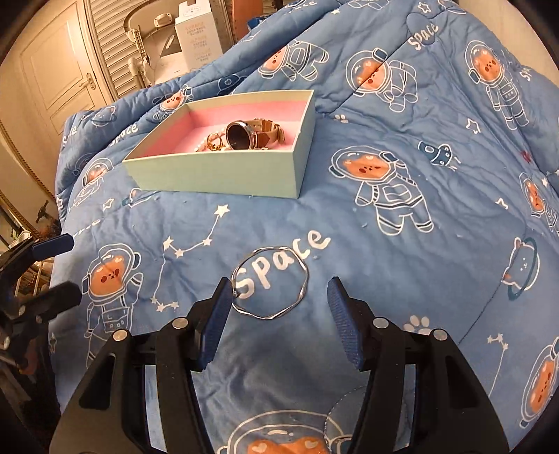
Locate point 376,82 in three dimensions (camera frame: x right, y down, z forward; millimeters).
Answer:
(132, -193, 221)

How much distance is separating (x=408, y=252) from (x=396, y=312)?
4.6cm

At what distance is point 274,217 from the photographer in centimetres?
16.8

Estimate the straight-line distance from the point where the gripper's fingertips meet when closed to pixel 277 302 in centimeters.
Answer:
1.2

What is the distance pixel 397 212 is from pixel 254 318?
13.2cm

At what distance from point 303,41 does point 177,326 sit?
0.35 meters

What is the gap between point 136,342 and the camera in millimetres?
64

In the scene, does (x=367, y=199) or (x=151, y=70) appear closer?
(x=367, y=199)

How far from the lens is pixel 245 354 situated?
0.11 m

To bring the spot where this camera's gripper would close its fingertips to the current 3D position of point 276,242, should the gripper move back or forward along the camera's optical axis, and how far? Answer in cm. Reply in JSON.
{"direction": "forward", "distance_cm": 2.4}

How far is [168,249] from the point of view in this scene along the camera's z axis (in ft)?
0.53

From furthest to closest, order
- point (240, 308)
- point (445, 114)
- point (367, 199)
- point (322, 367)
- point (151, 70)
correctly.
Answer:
point (151, 70) → point (445, 114) → point (367, 199) → point (240, 308) → point (322, 367)

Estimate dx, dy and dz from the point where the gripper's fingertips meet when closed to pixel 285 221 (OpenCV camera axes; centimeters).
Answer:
(0.4, -4.0, 3.5)

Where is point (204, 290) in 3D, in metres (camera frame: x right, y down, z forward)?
(-0.051, 0.045, 0.137)

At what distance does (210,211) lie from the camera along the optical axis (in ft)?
0.59

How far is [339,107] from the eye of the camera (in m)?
0.26

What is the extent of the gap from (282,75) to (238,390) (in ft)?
1.19

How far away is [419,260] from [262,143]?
0.19 meters

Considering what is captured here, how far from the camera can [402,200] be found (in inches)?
6.29

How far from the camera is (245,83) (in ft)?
0.98

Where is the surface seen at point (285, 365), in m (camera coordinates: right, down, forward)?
(0.004, 0.079, 0.102)

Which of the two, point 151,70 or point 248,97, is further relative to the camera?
point 151,70

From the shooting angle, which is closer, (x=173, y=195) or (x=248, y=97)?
(x=173, y=195)

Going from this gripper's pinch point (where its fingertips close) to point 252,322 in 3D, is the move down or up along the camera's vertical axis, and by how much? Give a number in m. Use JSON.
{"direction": "down", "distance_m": 0.023}

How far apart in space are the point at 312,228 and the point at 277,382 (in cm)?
10.7

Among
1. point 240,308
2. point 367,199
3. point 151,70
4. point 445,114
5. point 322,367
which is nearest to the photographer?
point 322,367

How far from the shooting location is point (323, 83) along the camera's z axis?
0.822 ft
